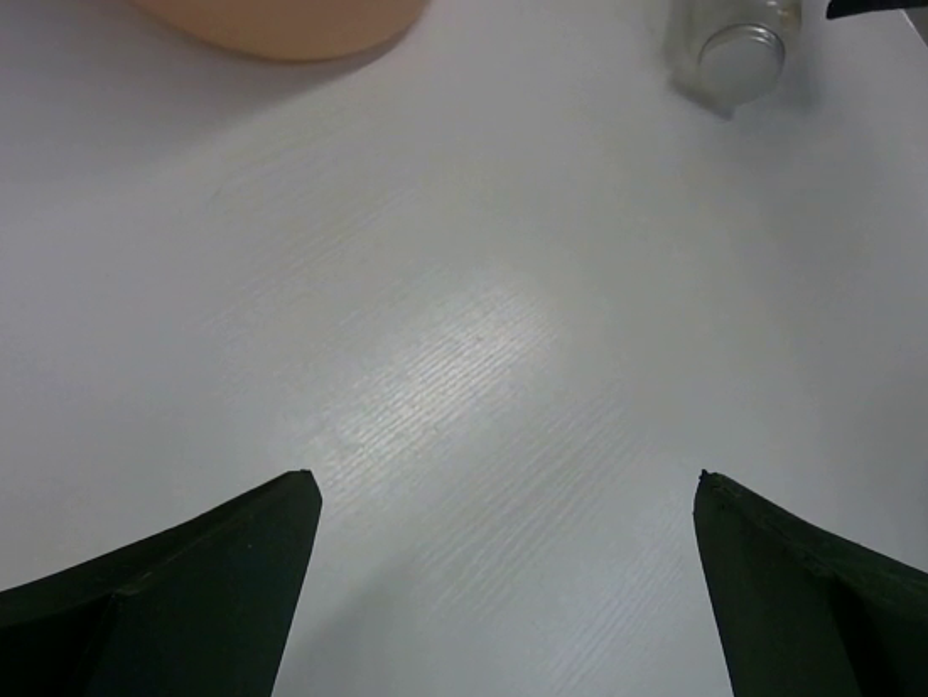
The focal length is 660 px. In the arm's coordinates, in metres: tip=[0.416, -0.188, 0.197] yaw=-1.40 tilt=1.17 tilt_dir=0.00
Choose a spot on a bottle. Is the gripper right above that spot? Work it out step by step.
Bottle: pixel (728, 46)
Spot straight below the gripper: (376, 540)
Error right in the image: about 0.196 m
Error up in the image: about 0.305 m
Image right, in the arm's axes = (cos(yaw), sin(yaw)) = (cos(-1.40), sin(-1.40)) = (0.170, -0.985)
Image up, in the arm's axes = (-sin(yaw), cos(yaw)) = (0.985, 0.170)
Move = error right * image right + error up * image up = 0.196 * (0.170, -0.985) + 0.305 * (0.985, 0.170) = (0.334, -0.141) m
Goal = tip + move = (0.416, -0.188) + (0.334, -0.141) = (0.750, -0.329) m
Length of the move = sqrt(0.334^2 + (-0.141)^2) = 0.363 m
Lined up (within 0.02 m)? 0.363 >= 0.02, so no
